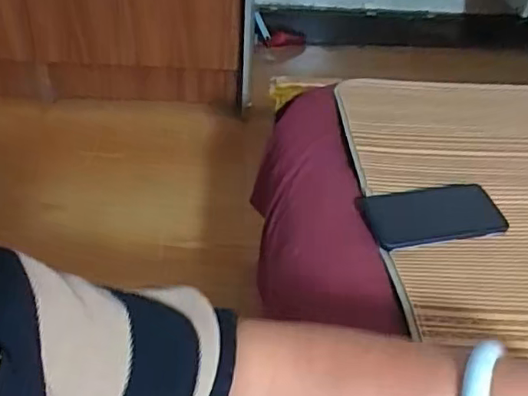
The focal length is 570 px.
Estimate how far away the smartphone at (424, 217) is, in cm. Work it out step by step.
Edges: (365, 224), (497, 206)
True size across the view ≈ 15.6 cm
Size in the image = √((497 − 365)² + (224 − 206)²) = 133 px
Distance from the camera = focal length × true size / size in the image = 570 × 15.6 / 133 = 66.9 cm
